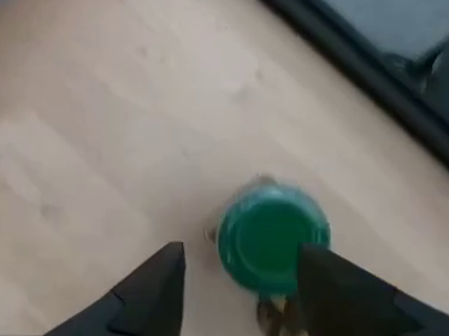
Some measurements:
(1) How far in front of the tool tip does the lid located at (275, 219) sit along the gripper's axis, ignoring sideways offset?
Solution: ~41 millimetres
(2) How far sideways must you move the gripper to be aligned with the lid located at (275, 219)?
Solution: right by 17 millimetres
